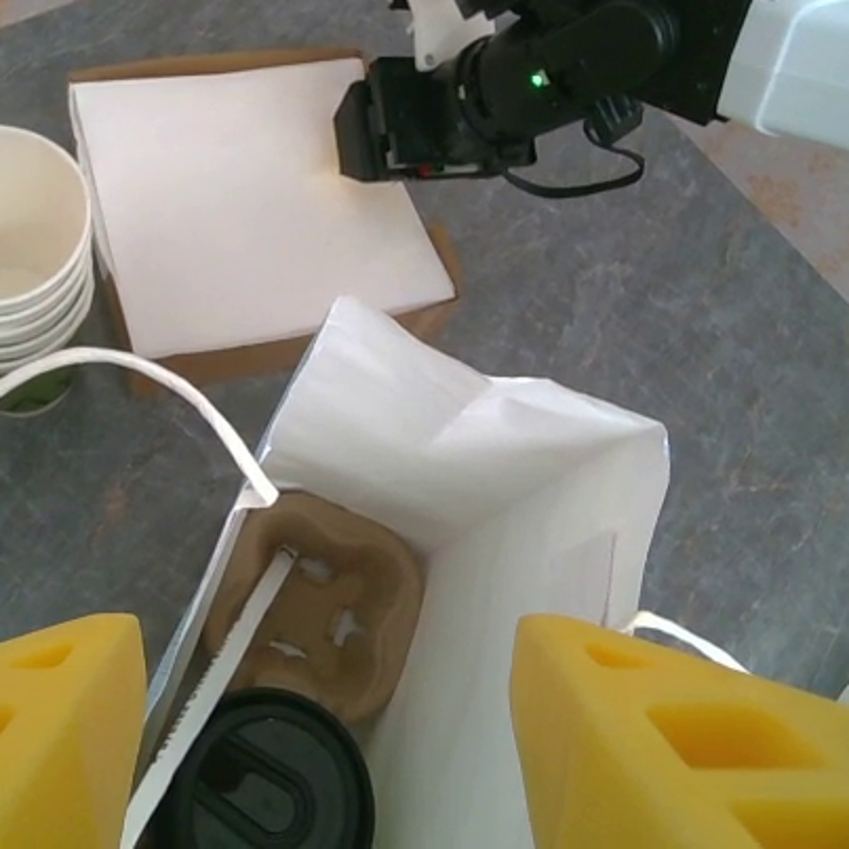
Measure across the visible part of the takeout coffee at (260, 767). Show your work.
True size: about 7.5 cm
Edges: (178, 767), (365, 767)
Size in the image = 365 - 178 = 187 px
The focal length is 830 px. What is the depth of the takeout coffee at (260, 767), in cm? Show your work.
Depth = focal length * true size / size in the image = 830 * 7.5 / 187 = 33.3 cm
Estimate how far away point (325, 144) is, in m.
0.558
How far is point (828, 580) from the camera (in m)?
0.553
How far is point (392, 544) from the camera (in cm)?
44.5
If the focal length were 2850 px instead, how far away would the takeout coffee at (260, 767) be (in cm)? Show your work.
Depth = focal length * true size / size in the image = 2850 * 7.5 / 187 = 114.3 cm
